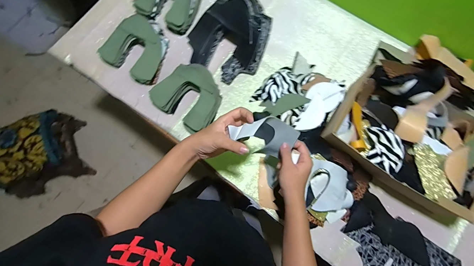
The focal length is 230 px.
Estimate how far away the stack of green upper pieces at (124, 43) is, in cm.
62.5
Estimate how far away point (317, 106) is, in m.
0.573
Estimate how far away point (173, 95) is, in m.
0.554
